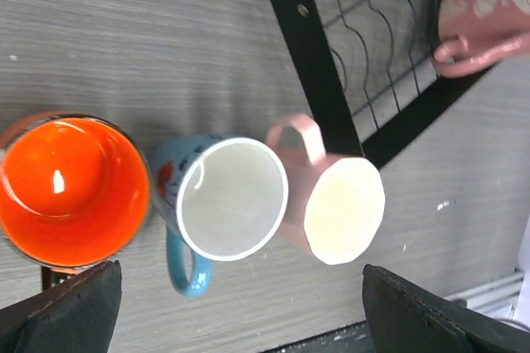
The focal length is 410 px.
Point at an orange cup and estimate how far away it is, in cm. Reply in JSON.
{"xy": [67, 167], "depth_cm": 29.5}
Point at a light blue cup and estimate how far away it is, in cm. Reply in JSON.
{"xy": [221, 189], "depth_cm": 33.6}
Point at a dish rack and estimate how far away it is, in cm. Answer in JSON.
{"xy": [360, 31], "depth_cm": 39.0}
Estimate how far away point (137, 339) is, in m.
0.373
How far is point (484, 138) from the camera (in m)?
0.591
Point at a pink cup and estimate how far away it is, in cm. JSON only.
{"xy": [500, 24], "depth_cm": 38.2}
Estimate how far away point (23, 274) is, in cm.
30.6
